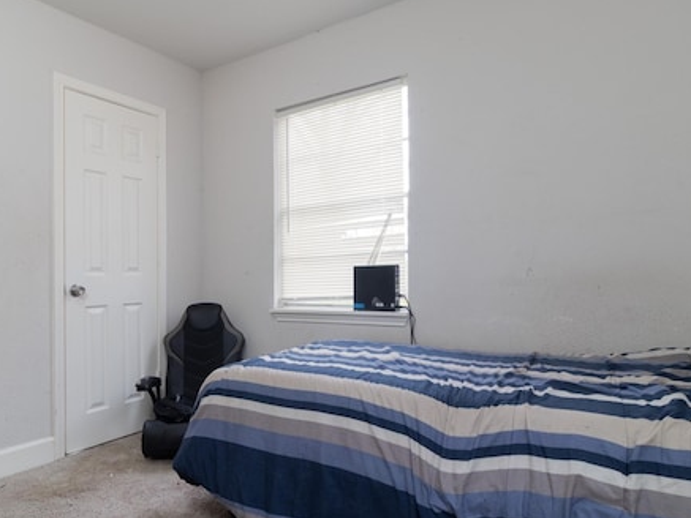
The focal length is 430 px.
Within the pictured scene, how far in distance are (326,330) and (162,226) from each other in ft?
4.64

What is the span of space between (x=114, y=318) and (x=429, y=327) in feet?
6.56

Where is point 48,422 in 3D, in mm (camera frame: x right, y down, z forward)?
(-1725, 949, 2369)

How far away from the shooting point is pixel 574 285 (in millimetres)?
2155

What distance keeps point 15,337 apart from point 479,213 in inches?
103

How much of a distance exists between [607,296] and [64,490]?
9.07 ft

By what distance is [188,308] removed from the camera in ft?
9.93

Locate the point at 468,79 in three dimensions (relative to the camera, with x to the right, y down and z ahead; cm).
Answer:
(66, -97, 245)

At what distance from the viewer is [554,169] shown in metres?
2.23

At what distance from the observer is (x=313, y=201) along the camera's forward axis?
2.98m

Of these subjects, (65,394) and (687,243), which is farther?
(65,394)

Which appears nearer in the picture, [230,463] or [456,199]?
[230,463]

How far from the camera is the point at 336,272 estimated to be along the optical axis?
288 cm

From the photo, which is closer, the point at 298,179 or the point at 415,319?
the point at 415,319

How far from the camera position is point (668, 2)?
204 centimetres

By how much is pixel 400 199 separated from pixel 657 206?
4.02ft

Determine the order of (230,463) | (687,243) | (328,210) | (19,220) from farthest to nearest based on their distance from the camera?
(328,210)
(19,220)
(687,243)
(230,463)

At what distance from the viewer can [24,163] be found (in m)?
2.35

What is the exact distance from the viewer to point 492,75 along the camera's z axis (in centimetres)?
239

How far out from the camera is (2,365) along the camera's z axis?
7.21 ft

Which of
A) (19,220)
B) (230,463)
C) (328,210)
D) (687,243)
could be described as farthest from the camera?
(328,210)

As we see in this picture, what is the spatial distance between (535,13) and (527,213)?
1003 mm

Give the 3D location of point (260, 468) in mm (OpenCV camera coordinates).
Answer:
(-306, 745, 1492)
